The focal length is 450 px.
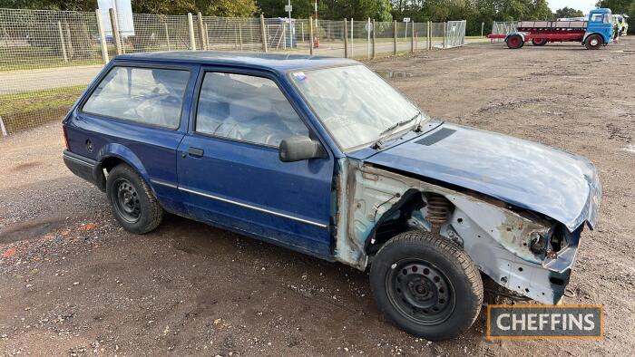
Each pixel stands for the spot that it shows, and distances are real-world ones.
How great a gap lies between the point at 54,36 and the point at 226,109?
1014 centimetres

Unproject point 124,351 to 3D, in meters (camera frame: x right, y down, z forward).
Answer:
(-1.17, 1.05, 2.72)

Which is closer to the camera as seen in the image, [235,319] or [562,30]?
[235,319]

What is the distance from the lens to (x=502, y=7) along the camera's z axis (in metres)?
66.2

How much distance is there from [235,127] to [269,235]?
0.86 metres

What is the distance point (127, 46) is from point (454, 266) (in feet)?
39.6

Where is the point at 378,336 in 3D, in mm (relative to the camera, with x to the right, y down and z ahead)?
(385, 996, 2816)

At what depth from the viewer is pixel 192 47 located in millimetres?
13758

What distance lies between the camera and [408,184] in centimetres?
265

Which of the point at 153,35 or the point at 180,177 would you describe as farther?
the point at 153,35

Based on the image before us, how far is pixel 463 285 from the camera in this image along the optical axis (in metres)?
2.54

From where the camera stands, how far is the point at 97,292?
3.34 m

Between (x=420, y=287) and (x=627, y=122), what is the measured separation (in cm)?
804

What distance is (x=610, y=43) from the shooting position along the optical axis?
36875mm

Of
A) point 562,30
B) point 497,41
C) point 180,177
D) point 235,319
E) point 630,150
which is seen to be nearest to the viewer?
point 235,319

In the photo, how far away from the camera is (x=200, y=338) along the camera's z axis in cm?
281

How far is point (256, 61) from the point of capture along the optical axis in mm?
3506

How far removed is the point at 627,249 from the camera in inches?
150

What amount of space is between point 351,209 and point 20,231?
11.4 ft

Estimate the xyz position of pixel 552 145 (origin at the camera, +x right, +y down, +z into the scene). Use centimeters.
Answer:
(365, -51, 695)

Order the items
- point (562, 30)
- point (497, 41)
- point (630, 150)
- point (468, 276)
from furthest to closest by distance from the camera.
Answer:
point (497, 41)
point (562, 30)
point (630, 150)
point (468, 276)

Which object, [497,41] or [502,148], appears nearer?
[502,148]

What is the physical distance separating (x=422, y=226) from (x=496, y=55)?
27302 mm
